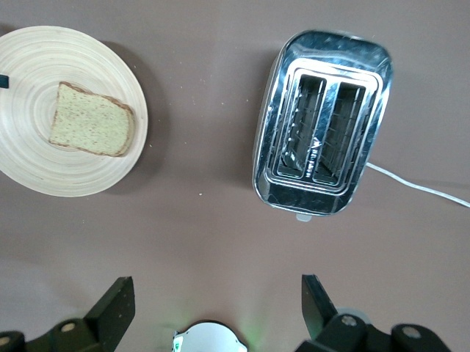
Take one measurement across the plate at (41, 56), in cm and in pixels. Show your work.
True size ≈ 32.4 cm
Edges: (73, 30), (73, 196)
Size in pixels = 196 − 30 = 166 px
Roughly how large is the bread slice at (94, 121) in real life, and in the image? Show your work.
True size ≈ 15.2 cm
Edges: (55, 112), (134, 131)
Size in pixels = √((134 − 55)² + (131 − 112)²) = 81 px
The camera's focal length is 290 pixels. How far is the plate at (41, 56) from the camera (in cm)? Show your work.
Depth = focal length × true size / size in pixels = 290 × 32.4 / 166 = 56.6 cm
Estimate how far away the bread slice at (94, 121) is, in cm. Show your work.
Depth = focal length × true size / size in pixels = 290 × 15.2 / 81 = 54.4 cm
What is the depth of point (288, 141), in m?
0.44
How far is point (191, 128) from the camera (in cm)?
57.3
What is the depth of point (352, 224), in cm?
61.2
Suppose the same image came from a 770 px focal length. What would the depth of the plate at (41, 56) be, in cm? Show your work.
Depth = focal length × true size / size in pixels = 770 × 32.4 / 166 = 150.3 cm
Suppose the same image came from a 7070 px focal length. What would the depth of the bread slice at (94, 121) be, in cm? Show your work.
Depth = focal length × true size / size in pixels = 7070 × 15.2 / 81 = 1326.7 cm
